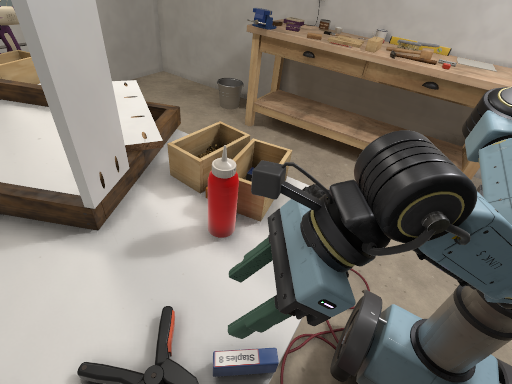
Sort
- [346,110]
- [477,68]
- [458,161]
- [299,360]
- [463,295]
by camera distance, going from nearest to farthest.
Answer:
[463,295]
[299,360]
[477,68]
[458,161]
[346,110]

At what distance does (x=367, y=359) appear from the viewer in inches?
41.18

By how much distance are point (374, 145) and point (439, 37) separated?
265.2 centimetres

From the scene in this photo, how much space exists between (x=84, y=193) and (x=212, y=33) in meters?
3.275

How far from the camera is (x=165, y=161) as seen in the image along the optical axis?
726mm

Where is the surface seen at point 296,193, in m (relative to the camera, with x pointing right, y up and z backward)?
(0.034, -0.001, -0.243)

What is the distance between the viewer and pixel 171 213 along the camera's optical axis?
0.586 m

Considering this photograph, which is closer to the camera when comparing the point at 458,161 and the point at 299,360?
the point at 299,360

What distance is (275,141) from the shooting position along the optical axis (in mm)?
2695

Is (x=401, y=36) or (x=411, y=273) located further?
(x=401, y=36)

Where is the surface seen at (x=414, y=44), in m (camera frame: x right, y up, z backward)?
(1.180, 1.098, -2.153)

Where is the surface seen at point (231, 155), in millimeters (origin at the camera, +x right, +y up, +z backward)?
(-57, 85, -675)

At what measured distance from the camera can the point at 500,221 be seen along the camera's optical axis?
0.754ft

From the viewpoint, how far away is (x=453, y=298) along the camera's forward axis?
0.824 metres

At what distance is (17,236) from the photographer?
0.503 metres

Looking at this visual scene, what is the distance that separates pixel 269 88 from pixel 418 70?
64.39 inches

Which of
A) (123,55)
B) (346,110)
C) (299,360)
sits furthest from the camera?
(123,55)

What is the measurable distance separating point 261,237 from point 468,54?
2545mm

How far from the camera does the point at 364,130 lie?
250.8 cm

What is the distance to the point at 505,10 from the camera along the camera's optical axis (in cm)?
197.7

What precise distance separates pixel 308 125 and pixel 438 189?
2.466 meters

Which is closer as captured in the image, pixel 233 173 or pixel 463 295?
pixel 233 173

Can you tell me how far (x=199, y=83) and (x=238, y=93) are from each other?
0.873 metres
